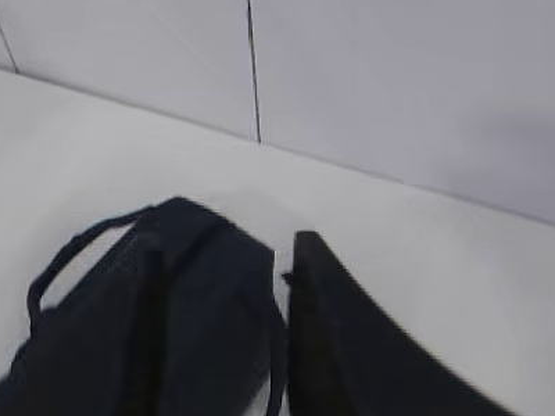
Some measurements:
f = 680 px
Looking at this photo, what's the depth of the surface at (225,83) in centimetres? Digits only. 81.9
Are the camera and the surface at (276,129) separated by more than 100 centimeters? Return a boolean. False
What's the z-distance of the bag seen at (214,314) from the camera in centimetres? Digits only. 50.9
How far from the camera would you say the surface at (236,118) is in centimetres? Digits only. 86.3
What distance is there between the bag seen at (214,314) and the surface at (276,129) in centimetres? Digits only. 38.4
Let me know the depth of the surface at (321,161). In centimetres, please. Digits only. 85.6
Find which of the surface at (262,257) and the surface at (7,223) lies farther from the camera. surface at (7,223)
